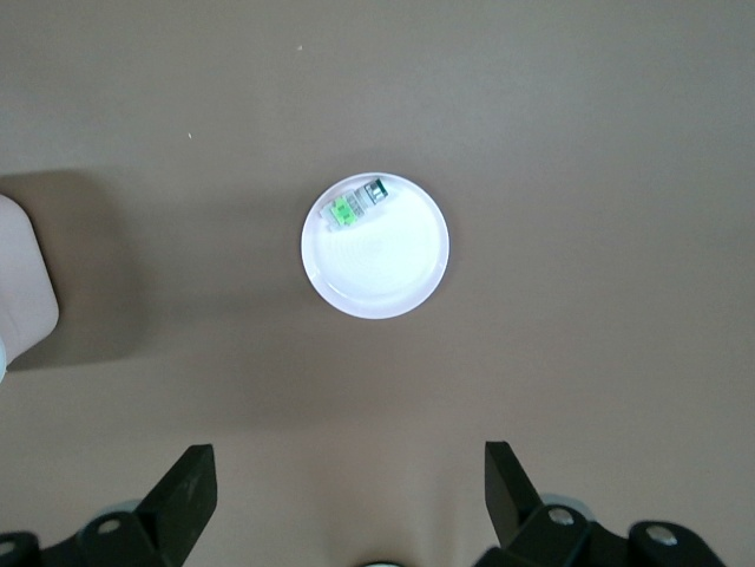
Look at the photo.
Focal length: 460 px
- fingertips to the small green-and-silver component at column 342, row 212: 0.410 m
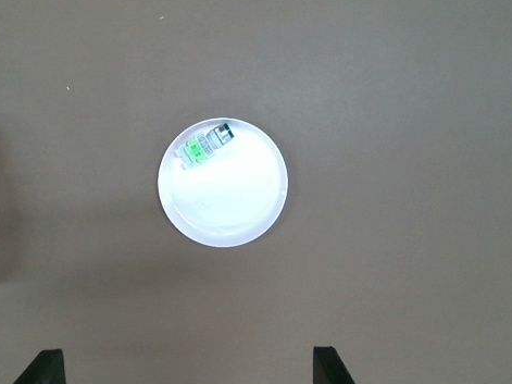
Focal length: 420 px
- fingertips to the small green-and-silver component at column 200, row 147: 0.439 m
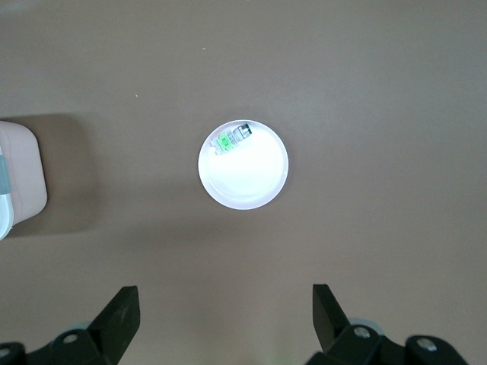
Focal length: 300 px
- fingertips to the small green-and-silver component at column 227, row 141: 0.445 m
